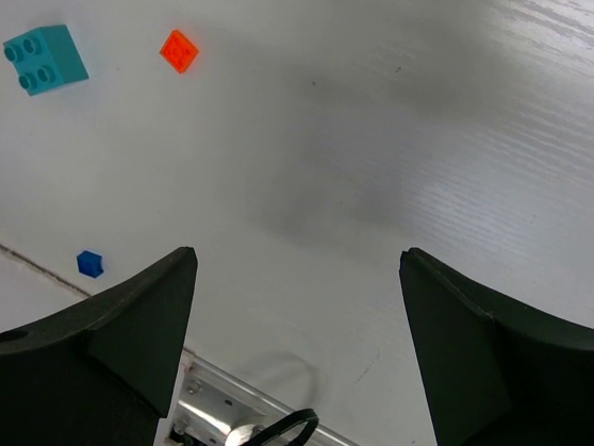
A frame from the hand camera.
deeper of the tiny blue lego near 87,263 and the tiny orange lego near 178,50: the tiny blue lego
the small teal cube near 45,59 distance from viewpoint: 23cm
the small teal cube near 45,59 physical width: 4cm
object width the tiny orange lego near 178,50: 2cm
